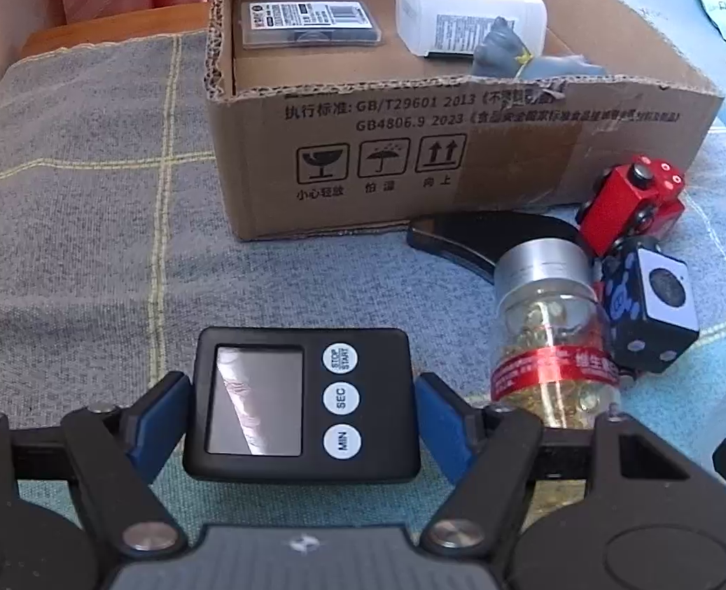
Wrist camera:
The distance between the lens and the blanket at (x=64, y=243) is 0.21 metres.
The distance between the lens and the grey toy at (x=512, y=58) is 0.24 metres.
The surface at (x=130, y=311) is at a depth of 0.19 metres.
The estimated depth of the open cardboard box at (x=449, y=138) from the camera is 0.20 metres.
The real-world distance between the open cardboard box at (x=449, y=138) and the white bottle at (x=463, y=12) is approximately 0.13 metres.
